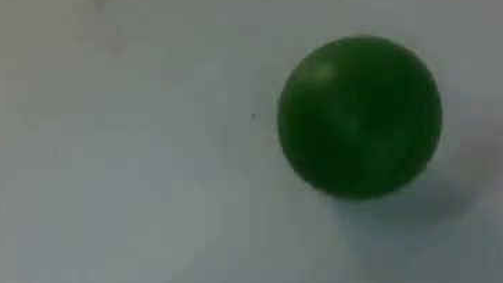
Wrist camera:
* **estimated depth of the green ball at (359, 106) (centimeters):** 20.8
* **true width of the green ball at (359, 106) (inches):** 1.6
